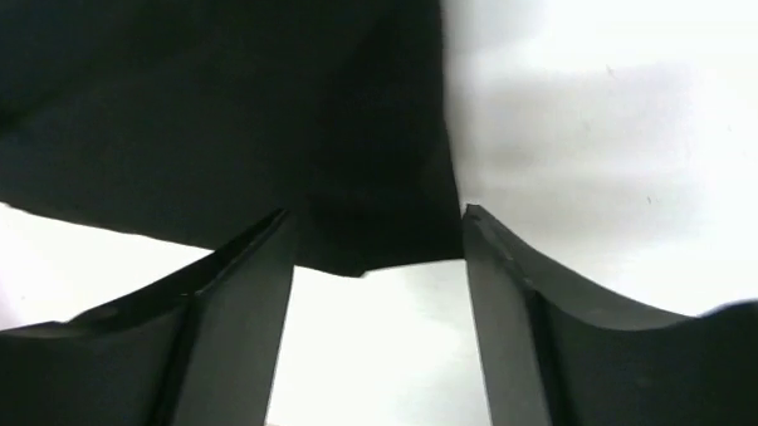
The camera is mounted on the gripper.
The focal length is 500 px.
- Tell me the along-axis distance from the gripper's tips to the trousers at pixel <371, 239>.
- 1.2 inches
